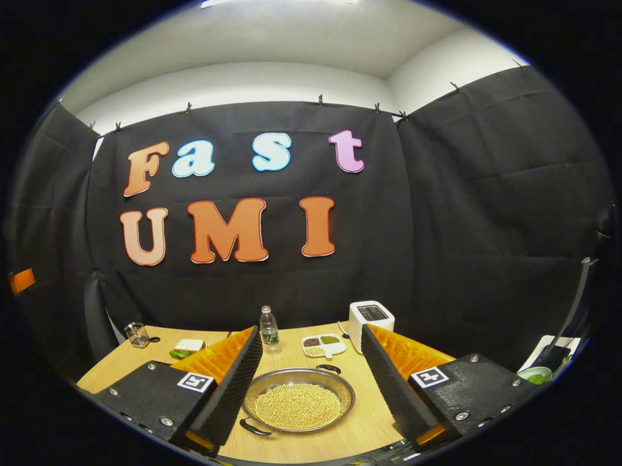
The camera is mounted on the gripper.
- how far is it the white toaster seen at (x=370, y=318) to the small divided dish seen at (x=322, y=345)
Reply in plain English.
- Best guess: 20.8 cm.
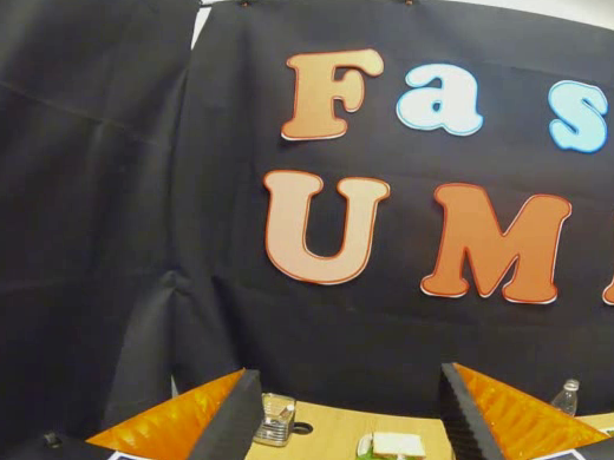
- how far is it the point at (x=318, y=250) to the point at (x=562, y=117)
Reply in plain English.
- Best guess: 76.1 cm.
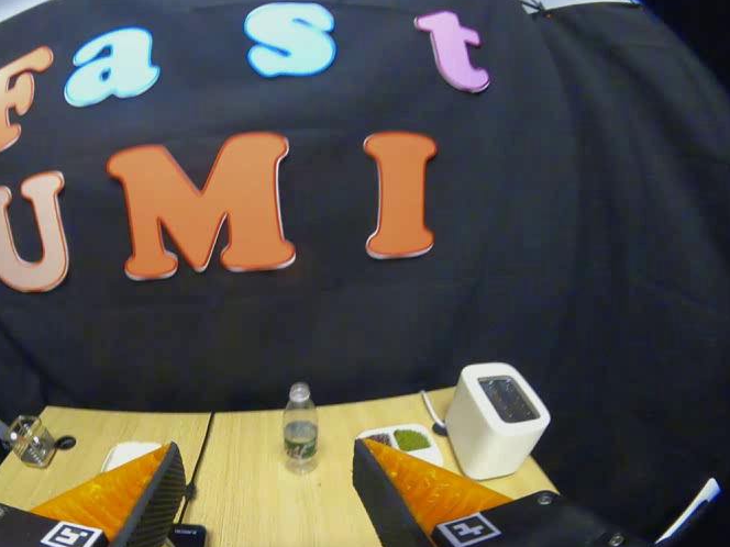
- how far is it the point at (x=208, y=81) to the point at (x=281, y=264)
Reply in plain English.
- Best guess: 38.2 cm.
